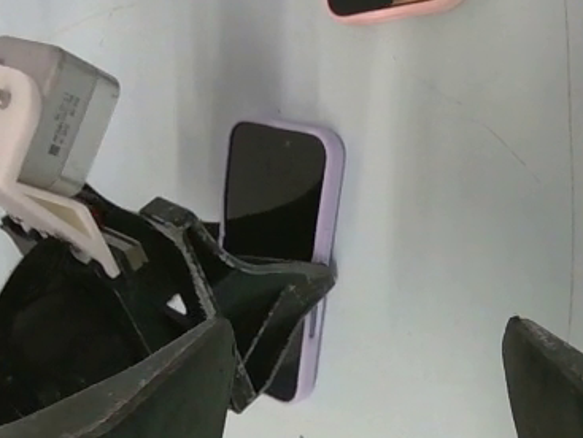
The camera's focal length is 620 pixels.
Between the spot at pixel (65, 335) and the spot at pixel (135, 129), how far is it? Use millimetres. 219 mm
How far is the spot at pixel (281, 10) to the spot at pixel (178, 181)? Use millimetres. 129 mm
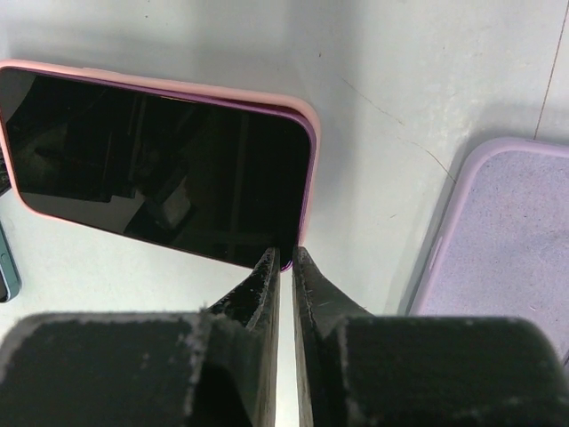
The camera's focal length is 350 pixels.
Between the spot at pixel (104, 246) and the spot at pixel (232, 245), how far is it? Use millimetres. 88 mm
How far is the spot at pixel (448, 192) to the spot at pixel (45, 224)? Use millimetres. 217 mm
